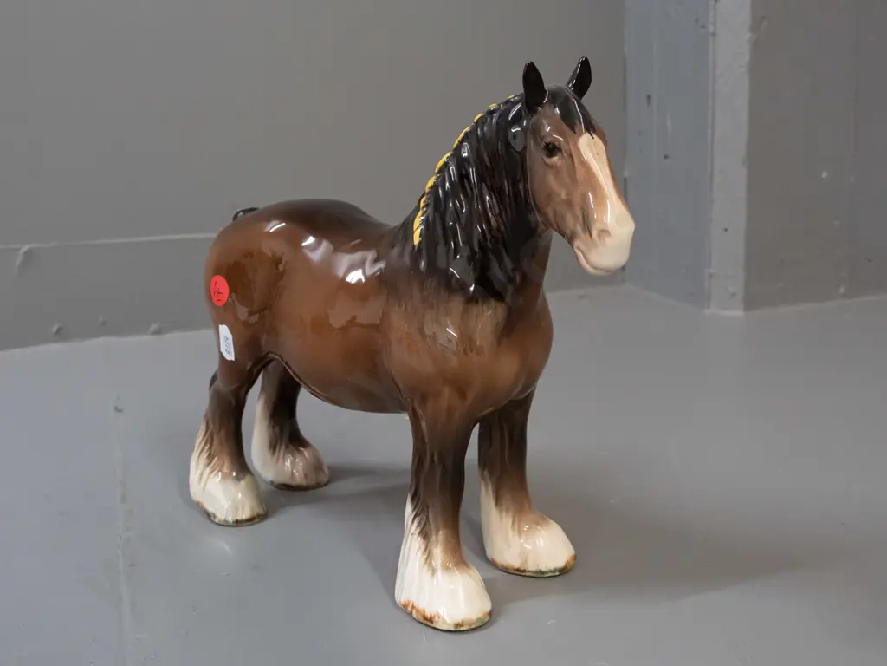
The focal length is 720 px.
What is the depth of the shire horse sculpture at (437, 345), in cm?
43.7
